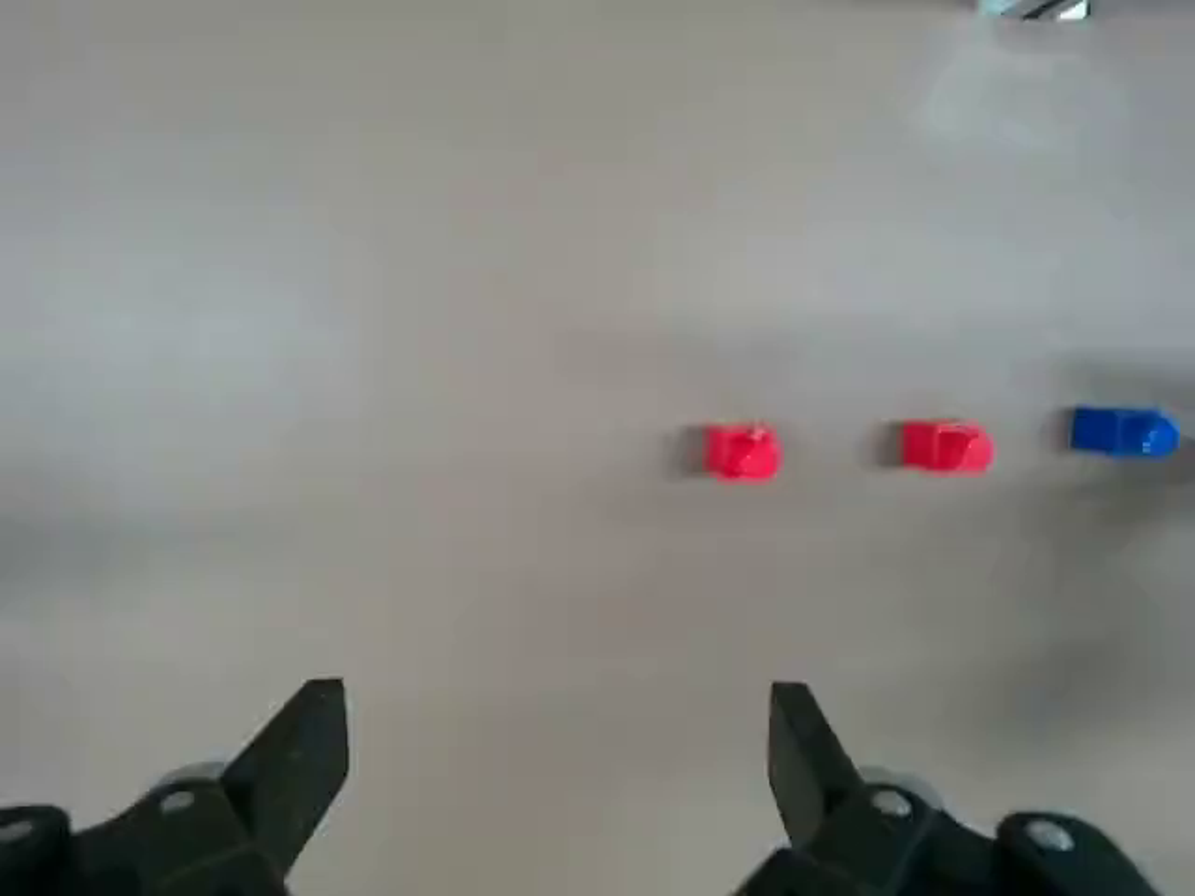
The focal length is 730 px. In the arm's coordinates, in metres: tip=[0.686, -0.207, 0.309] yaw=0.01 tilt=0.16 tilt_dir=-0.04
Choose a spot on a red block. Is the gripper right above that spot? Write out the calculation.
Red block: at (940, 447)
Where the gripper would land: (517, 474)
Offset right in the image ≈ 0.266 m
Offset up in the image ≈ 0.015 m
Image right, in the arm's axes = (cos(yaw), sin(yaw)) = (cos(0.01), sin(0.01)) = (1.000, 0.010)
Image up, in the arm's axes = (-sin(yaw), cos(yaw)) = (-0.010, 1.000)
Move = offset right · image right + offset up · image up = 0.266 · (1.000, 0.010) + 0.015 · (-0.010, 1.000) = (0.266, 0.018) m
Target = tip + move = (0.686, -0.207) + (0.266, 0.018) = (0.952, -0.189) m
Length of the move = √(0.266² + 0.018²) = 0.267 m
Lined up (within 0.02 m)? 0.267 ≥ 0.02, so no
